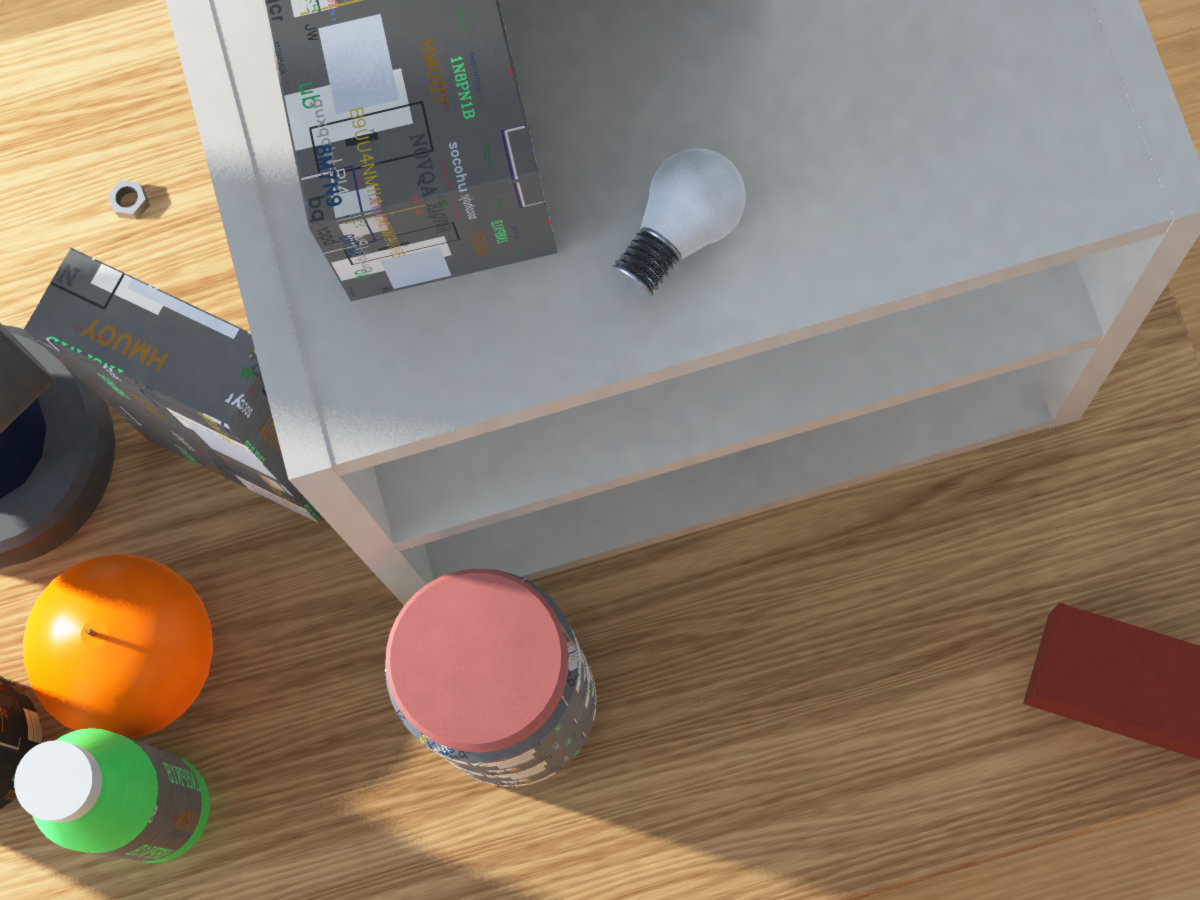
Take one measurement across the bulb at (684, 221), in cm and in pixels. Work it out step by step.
True span ≈ 5.2 cm
Edges: (646, 298), (718, 154)
Span in the image = √((718 - 646)² + (298 - 154)²) = 161 px
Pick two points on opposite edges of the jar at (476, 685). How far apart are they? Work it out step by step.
True span ≈ 7.4 cm
Edges: (405, 724), (573, 635)
Span in the image = √((573 - 405)² + (724 - 635)²) = 190 px
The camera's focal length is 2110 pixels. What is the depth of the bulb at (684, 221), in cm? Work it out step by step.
Depth = focal length × true span / span in the image = 2110 × 5.2 / 161 = 68.1 cm
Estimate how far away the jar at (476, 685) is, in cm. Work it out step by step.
Depth = focal length × true span / span in the image = 2110 × 7.4 / 190 = 82.2 cm
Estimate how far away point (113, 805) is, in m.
0.827
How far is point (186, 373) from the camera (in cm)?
80.4
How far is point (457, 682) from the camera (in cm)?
80.5
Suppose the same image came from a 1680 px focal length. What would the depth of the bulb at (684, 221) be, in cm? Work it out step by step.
Depth = focal length × true span / span in the image = 1680 × 5.2 / 161 = 54.3 cm
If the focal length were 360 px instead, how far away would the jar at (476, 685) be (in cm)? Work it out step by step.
Depth = focal length × true span / span in the image = 360 × 7.4 / 190 = 14.0 cm
